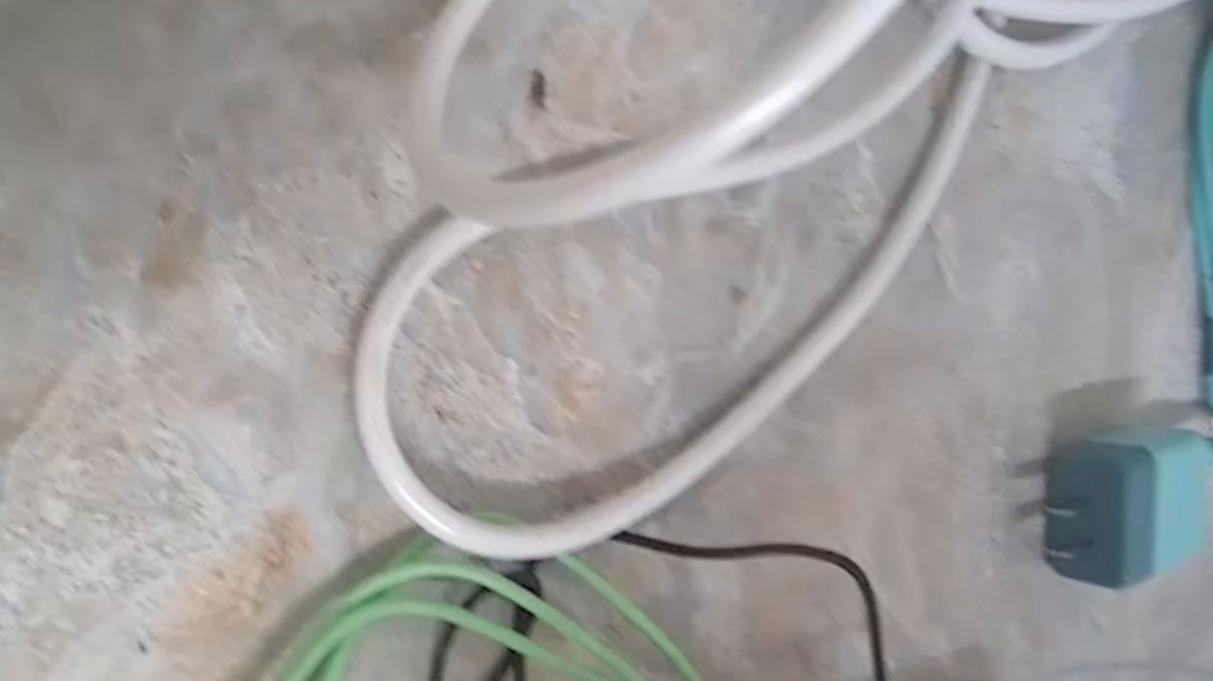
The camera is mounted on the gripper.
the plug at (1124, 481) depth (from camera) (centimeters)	32.1
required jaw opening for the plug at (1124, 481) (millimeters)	53
